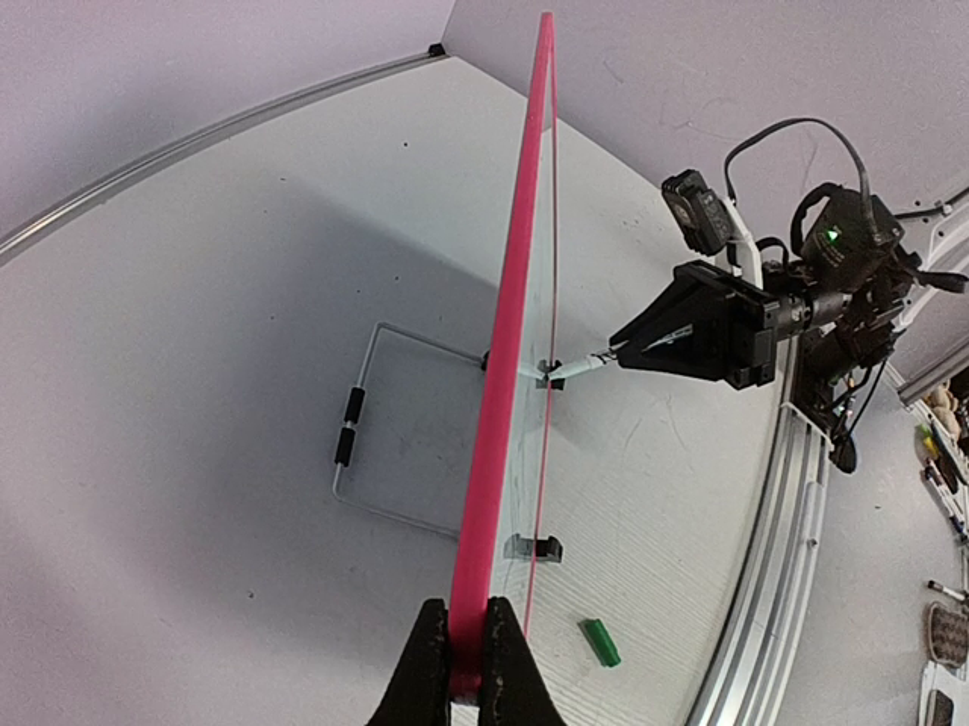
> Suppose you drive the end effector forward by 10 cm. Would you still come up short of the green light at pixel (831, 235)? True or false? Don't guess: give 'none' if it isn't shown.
true
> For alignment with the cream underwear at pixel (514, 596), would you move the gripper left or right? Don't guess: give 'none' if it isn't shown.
none
